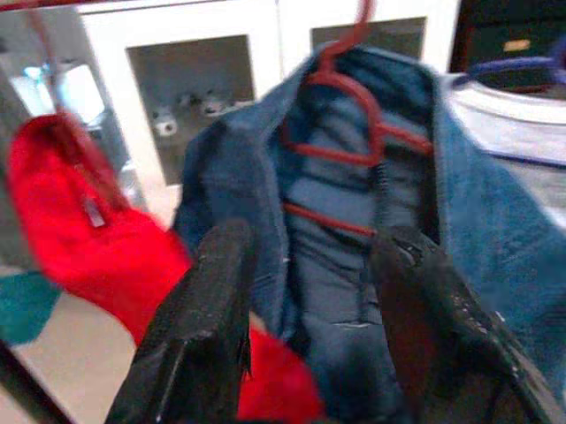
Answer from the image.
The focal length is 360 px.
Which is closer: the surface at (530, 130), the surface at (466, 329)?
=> The surface at (466, 329).
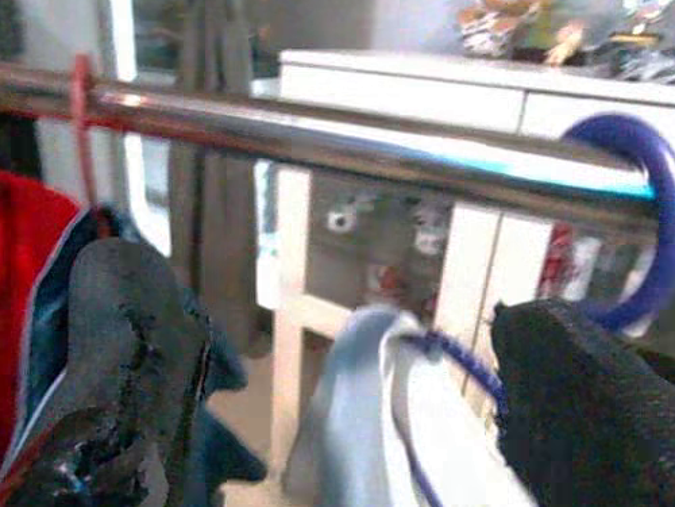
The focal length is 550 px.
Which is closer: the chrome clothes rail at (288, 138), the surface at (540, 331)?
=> The surface at (540, 331).
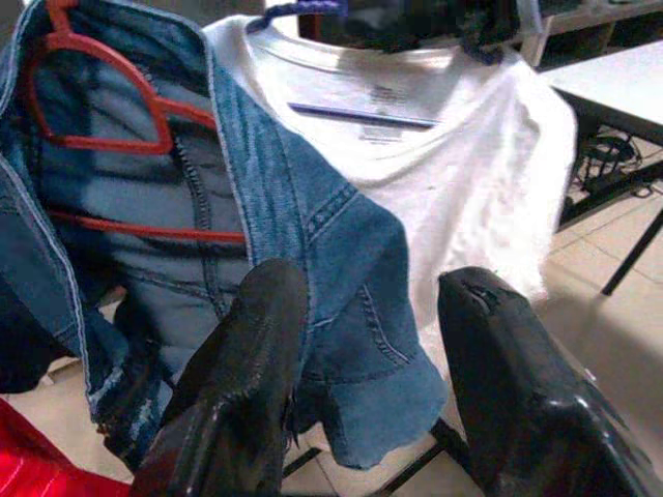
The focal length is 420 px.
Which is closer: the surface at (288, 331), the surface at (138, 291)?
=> The surface at (288, 331).
